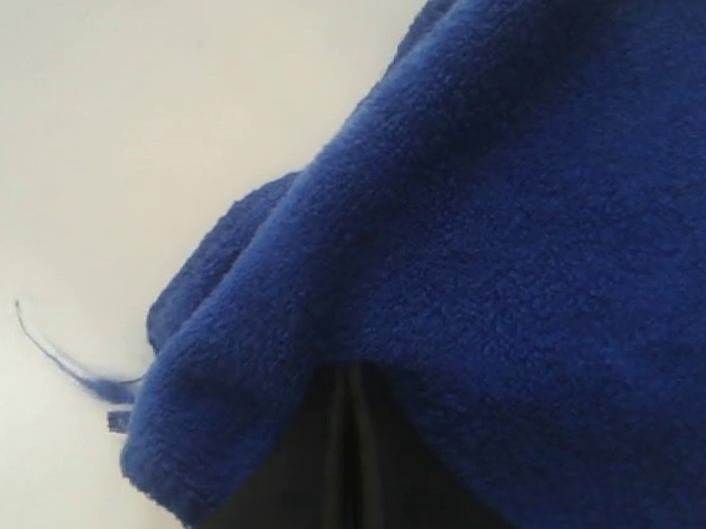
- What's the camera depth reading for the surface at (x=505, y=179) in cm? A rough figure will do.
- Close to 12 cm.
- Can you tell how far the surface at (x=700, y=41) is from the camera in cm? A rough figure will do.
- 13 cm.
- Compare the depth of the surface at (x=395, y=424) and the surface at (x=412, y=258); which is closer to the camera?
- The surface at (x=395, y=424) is closer to the camera.
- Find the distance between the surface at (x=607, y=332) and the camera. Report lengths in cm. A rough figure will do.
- Close to 12 cm.
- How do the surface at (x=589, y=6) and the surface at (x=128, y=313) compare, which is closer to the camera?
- The surface at (x=589, y=6) is in front.
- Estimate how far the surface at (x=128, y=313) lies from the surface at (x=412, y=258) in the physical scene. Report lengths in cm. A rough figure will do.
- Looks like 8 cm.
